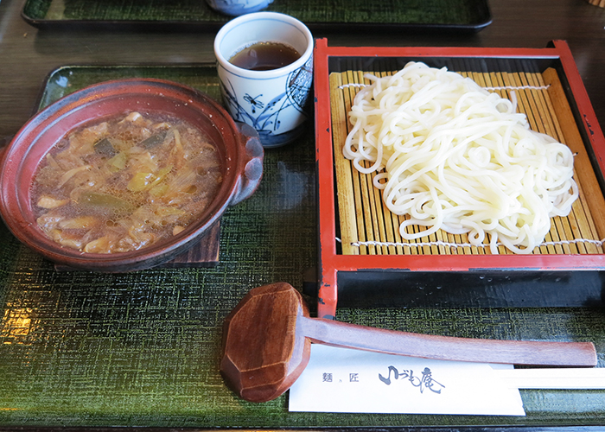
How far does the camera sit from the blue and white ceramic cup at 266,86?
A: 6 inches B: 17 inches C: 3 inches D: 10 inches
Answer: B
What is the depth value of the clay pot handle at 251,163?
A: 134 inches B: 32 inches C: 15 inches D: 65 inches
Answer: C
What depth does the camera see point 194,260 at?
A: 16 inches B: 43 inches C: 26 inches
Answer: A
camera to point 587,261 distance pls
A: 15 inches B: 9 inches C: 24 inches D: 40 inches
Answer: A
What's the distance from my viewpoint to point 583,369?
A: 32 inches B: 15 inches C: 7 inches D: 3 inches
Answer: B
